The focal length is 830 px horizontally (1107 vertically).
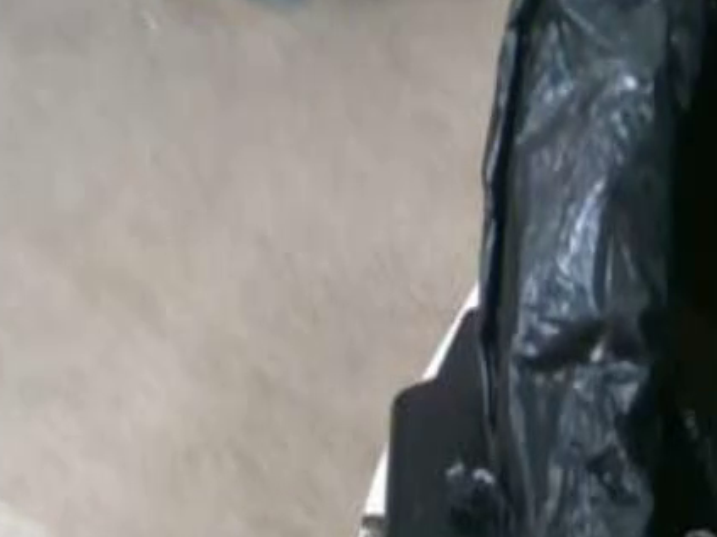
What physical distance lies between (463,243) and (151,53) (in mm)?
269

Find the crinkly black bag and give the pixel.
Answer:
(599, 322)

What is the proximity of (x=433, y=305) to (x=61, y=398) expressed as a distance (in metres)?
0.236

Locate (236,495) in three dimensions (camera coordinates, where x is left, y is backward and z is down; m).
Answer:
(0.069, -0.477, 0.099)

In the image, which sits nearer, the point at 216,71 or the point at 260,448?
the point at 260,448

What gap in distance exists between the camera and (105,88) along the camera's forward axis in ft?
2.108

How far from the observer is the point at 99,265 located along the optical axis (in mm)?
559

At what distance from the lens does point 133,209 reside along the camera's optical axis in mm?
584

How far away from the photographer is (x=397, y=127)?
633mm

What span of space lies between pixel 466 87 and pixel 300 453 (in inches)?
10.97

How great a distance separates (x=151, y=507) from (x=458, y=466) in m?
0.385

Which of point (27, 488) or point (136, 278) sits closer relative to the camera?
point (27, 488)

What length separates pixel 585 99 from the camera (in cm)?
11.4

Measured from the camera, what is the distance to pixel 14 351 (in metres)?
0.523

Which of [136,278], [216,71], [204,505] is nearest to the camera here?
[204,505]

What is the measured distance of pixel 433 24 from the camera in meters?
0.695

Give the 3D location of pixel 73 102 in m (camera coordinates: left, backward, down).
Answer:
(0.207, -0.633, -0.089)

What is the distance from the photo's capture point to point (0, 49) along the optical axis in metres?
0.659
